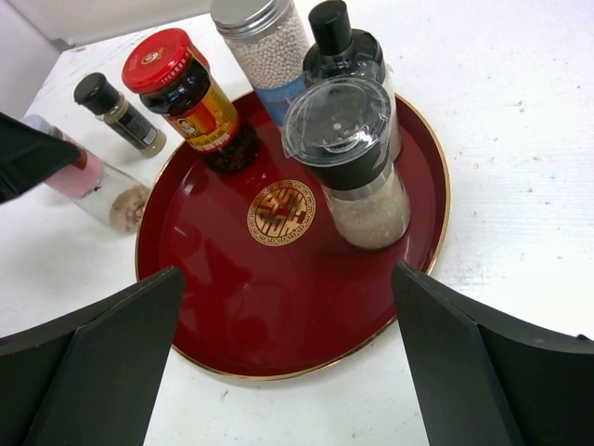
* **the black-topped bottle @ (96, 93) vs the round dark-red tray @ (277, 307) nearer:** the round dark-red tray
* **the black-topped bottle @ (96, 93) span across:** 3.5cm
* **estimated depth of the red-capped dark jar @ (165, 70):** 28.1cm
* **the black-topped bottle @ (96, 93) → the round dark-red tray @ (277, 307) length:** 29.1cm
